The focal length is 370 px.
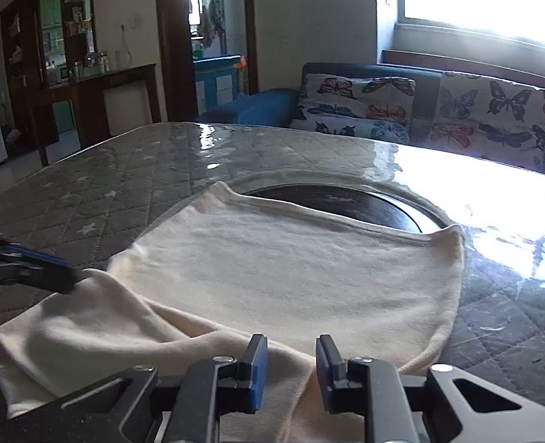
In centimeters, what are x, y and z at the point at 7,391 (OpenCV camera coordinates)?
(-17.6, 10.5, 17.2)

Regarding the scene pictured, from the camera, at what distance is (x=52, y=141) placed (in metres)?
3.75

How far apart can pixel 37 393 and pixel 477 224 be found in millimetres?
422

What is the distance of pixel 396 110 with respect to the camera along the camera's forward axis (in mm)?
1720

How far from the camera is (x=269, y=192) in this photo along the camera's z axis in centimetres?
44.3

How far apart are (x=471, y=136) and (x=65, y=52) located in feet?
12.40

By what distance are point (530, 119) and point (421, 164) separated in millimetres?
1385

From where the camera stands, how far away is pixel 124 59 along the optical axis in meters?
2.74

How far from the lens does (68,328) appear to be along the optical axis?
0.21 meters

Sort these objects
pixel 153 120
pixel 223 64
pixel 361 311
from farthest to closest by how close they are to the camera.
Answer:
pixel 223 64, pixel 153 120, pixel 361 311

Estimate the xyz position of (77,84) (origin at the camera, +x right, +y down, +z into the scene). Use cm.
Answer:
(-137.9, -99.8, 220.6)

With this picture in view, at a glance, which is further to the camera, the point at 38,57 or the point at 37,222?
the point at 38,57

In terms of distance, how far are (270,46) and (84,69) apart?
1669 millimetres

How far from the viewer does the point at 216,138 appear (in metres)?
0.69

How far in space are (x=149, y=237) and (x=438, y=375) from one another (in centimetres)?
30.7

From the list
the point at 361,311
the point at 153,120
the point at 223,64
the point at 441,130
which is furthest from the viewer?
the point at 223,64

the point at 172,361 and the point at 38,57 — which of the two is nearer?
the point at 172,361

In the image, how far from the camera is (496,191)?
1.403 ft

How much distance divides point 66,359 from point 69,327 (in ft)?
0.10

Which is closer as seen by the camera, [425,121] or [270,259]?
[270,259]

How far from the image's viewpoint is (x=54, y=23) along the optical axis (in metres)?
3.55

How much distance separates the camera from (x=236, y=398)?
8.7cm

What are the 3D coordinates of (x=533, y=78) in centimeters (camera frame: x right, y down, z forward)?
(155.5, -92.0, 168.2)
